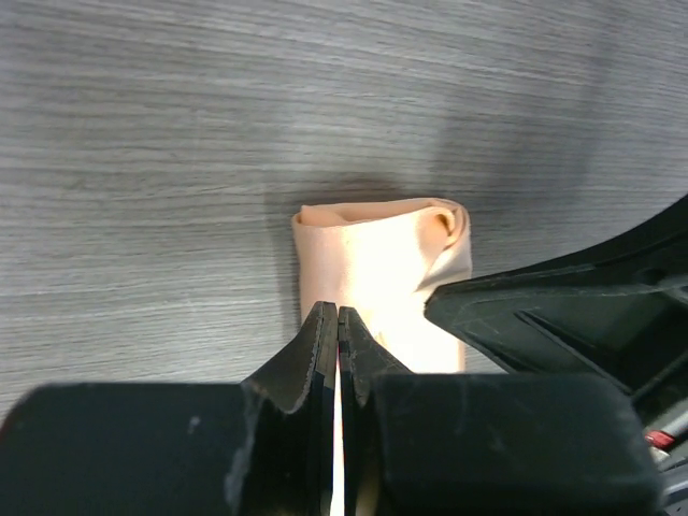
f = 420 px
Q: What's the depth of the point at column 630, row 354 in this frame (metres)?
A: I'd estimate 0.159 meters.
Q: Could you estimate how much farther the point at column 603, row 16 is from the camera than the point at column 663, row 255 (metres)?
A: Around 0.050 meters, I think.
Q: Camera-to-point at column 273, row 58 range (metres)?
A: Looks like 0.151 meters.
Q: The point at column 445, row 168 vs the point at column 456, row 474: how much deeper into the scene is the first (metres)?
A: The gap is 0.166 meters.
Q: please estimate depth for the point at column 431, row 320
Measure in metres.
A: About 0.180 meters from the camera.
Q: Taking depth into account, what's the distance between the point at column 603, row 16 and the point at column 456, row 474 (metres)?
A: I get 0.238 meters.
